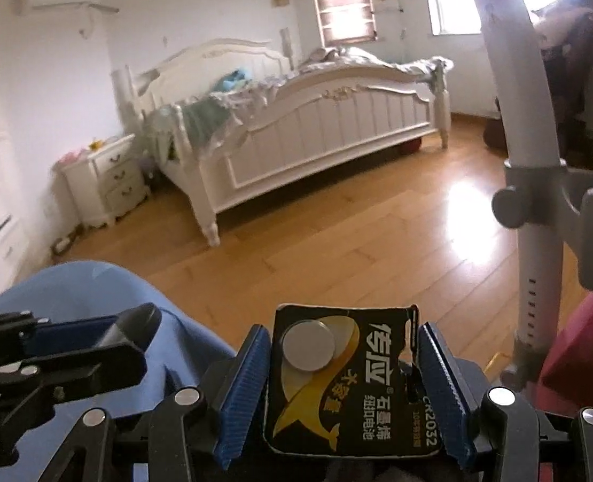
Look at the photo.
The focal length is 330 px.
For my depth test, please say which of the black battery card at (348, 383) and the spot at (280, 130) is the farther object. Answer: the spot at (280, 130)
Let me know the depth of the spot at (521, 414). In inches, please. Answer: 2.2 in
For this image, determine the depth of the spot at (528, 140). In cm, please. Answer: 29.9 cm
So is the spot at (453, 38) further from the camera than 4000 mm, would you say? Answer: no
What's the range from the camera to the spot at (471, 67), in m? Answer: 2.595 m
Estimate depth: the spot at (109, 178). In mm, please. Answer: 2332 mm
